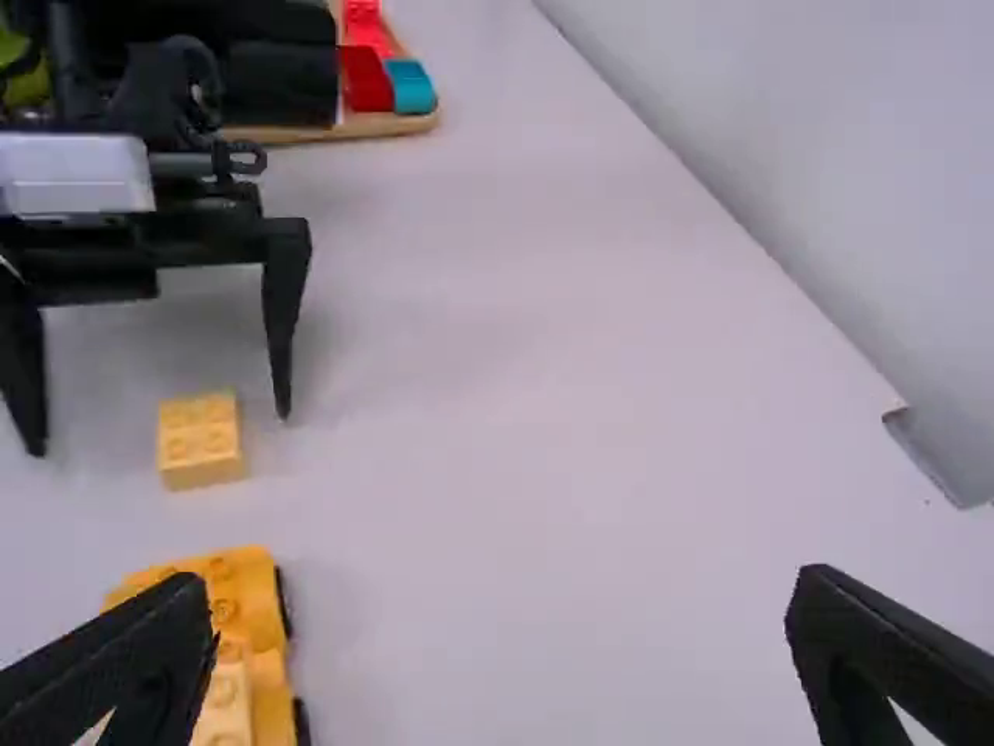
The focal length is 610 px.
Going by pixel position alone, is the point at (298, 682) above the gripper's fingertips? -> No.
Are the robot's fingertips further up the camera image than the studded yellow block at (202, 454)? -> No.
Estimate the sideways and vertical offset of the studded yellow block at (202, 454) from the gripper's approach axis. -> 12.6 centimetres left / 6.7 centimetres down.
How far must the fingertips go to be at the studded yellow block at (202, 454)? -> 20.4 centimetres.
